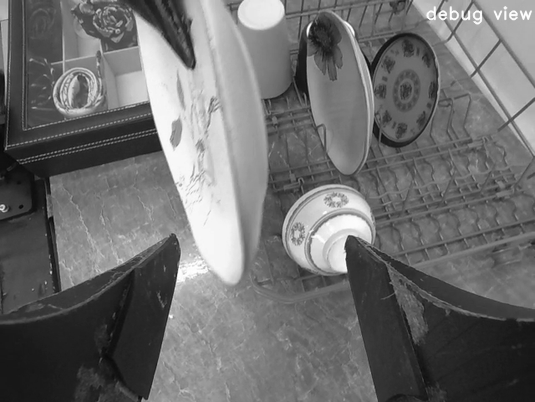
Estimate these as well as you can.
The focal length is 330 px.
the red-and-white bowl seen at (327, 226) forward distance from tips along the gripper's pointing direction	124 mm
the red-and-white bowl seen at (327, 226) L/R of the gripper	right
